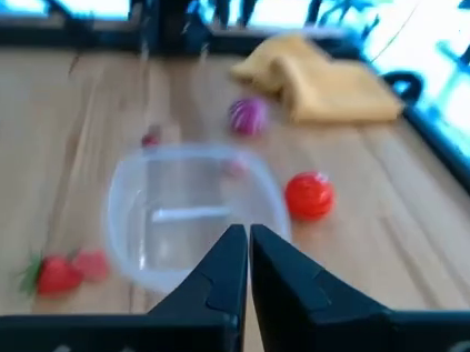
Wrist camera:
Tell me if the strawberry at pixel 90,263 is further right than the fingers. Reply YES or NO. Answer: NO
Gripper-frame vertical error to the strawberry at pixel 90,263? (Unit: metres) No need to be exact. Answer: down 0.13
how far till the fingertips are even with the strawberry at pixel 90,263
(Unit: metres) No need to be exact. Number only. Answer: 0.18
